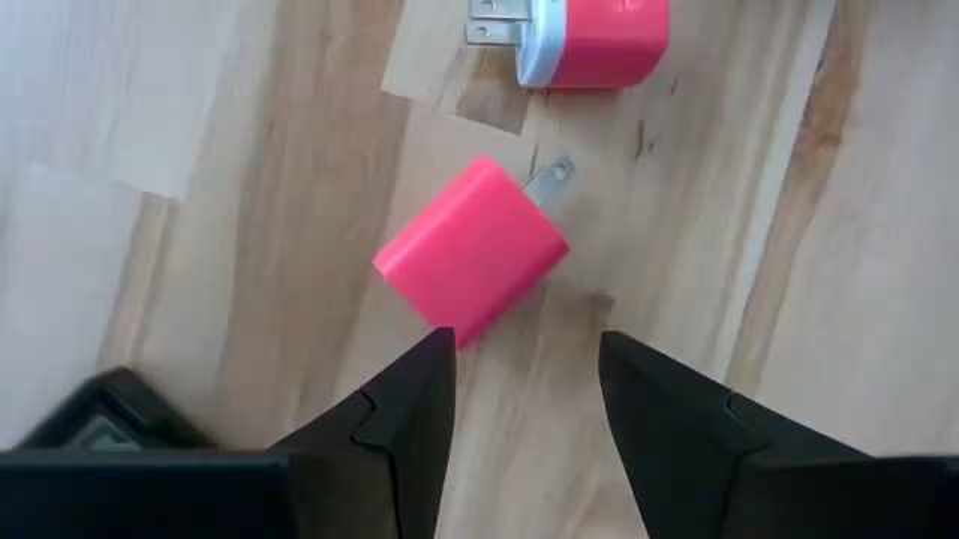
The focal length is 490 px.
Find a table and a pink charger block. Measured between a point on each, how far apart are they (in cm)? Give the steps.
Table: at (225, 178), depth ≈ 14.7 cm
Pink charger block: at (472, 249), depth ≈ 12.3 cm
Gap in the image plane ≈ 7.9 cm
Depth gap = 14.7 − 12.3 = 2.4 cm
Distance = √(gap in the image plane² + depth gap²) = √(7.9² + 2.4²) = 8.3 cm
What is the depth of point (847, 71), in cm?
17.2
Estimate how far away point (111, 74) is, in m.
0.142
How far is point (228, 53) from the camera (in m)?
0.146
